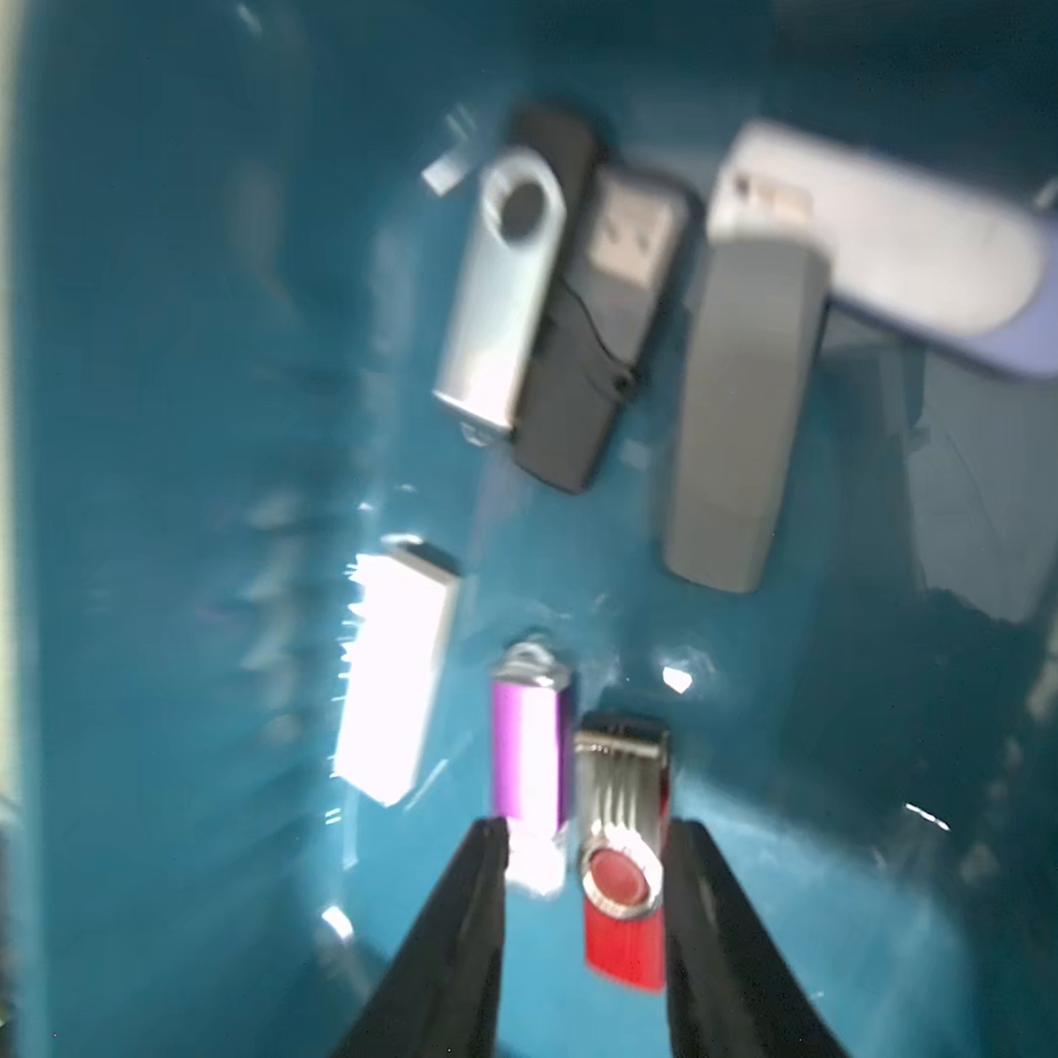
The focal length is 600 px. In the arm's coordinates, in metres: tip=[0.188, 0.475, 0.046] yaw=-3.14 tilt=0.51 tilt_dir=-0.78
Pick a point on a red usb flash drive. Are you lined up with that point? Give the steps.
Red usb flash drive: at (624, 877)
Going straight down, the gripper lands at: (635, 781)
Offset right in the picture: about -0.002 m
Offset up in the picture: about -0.019 m
Picture right, in the arm's axes = (cos(yaw), sin(yaw)) = (cos(-3.14), sin(-3.14)) = (-1.000, -0.002)
Picture up, in the arm's axes = (-sin(yaw), cos(yaw)) = (0.002, -1.000)
Move = offset right * picture right + offset up * picture up = -0.002 * (-1.000, -0.002) + (-0.019) * (0.002, -1.000) = (0.002, 0.019) m
Target = tip + move = (0.188, 0.475) + (0.002, 0.019) = (0.190, 0.494) m
Length of the move = sqrt(0.002^2 + 0.019^2) = 0.019 m
Lined up (within 0.02 m)? 0.019 < 0.02, so yes
